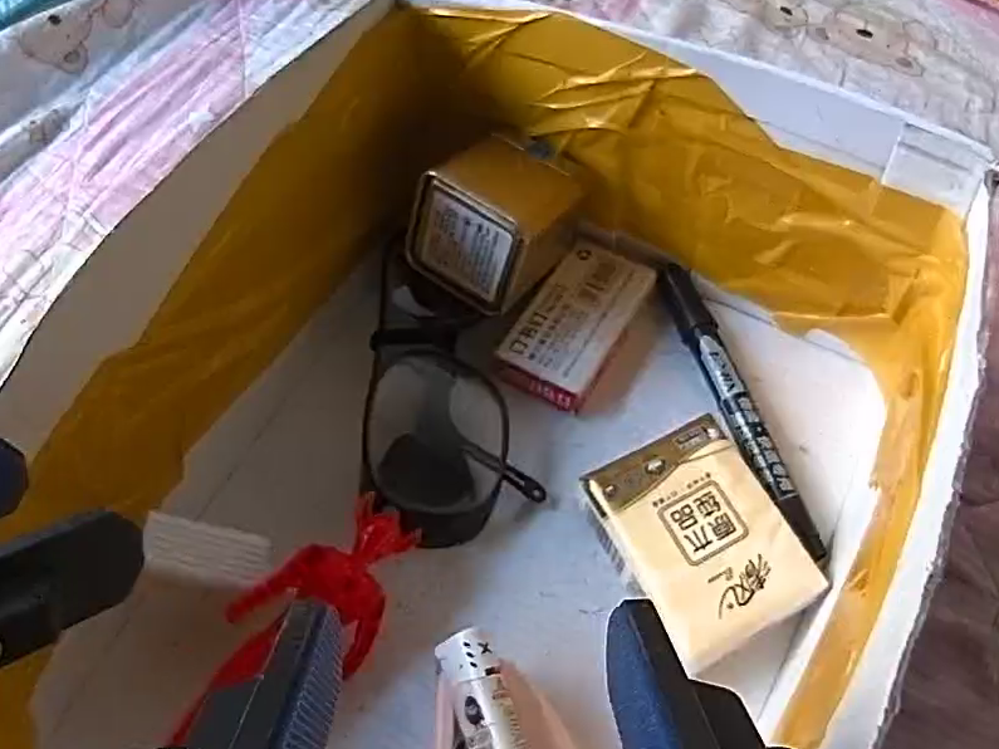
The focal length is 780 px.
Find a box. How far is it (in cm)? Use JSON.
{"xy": [491, 213], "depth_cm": 26.4}
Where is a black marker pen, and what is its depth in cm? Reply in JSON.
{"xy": [743, 422], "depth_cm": 27.0}
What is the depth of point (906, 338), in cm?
25.2
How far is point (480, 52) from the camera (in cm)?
26.7
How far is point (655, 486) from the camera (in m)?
0.250
